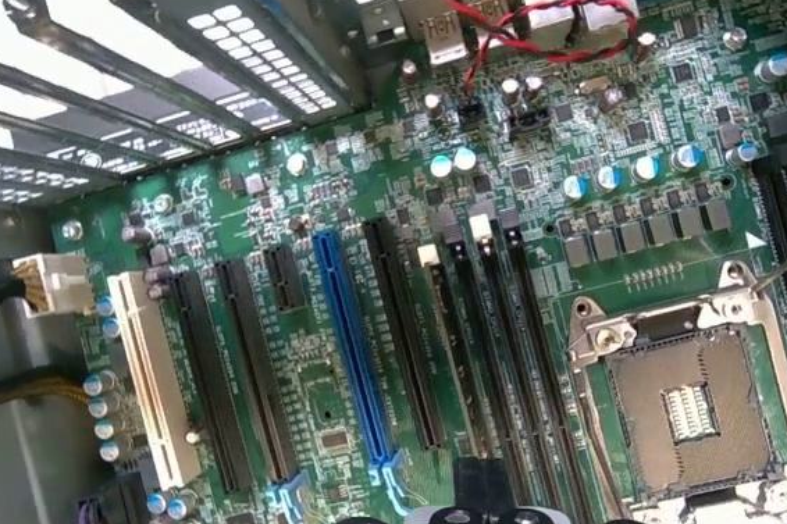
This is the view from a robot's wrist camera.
> Jaw opening for the empty processor socket located at column 686, row 413? Reply in plain English.
The span of the empty processor socket located at column 686, row 413 from edge to edge is 1.9 inches.
